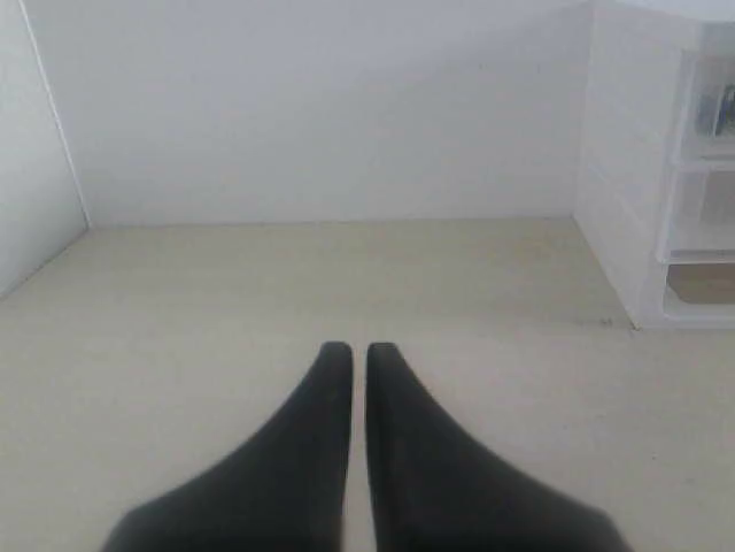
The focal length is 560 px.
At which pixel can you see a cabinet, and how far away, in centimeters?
x=626, y=174, 48.4 centimeters
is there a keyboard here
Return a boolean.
False
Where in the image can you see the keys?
Not in this picture
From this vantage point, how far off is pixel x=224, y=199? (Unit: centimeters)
Roughly 69.2 centimeters
